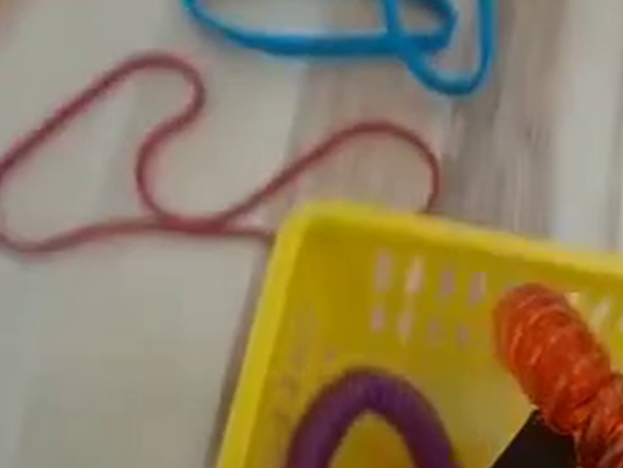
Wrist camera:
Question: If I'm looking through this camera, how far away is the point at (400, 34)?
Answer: 0.242 m

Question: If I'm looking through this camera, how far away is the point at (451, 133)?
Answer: 0.240 m

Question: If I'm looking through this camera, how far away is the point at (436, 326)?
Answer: 0.193 m

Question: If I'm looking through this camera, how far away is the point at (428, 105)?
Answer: 0.244 m

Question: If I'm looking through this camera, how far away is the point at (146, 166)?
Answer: 0.239 m

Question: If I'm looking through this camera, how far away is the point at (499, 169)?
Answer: 0.234 m

